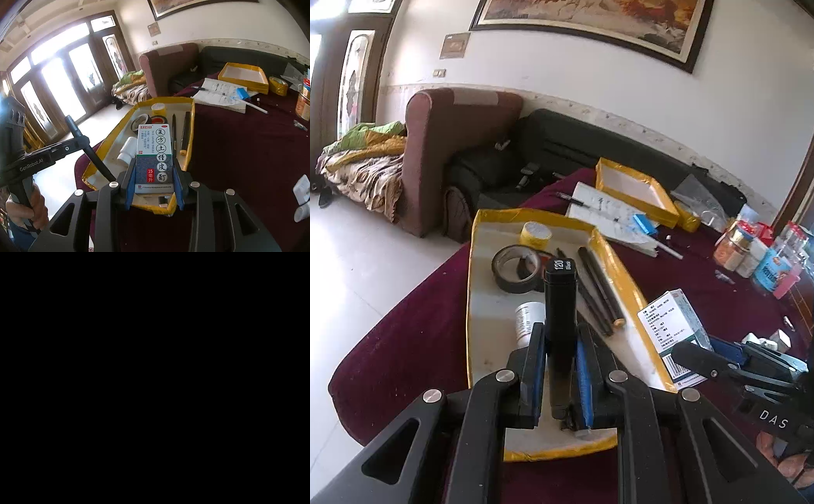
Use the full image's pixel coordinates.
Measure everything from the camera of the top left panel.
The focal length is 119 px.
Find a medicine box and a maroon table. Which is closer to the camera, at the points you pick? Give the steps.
Medicine box: at (154, 159), depth ≈ 11.1 cm
Maroon table: at (241, 145), depth ≈ 20.3 cm
Compare the depths: 11.1 < 20.3
Answer: medicine box
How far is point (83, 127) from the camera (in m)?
2.346
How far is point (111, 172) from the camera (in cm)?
24.0
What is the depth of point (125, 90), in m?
2.069
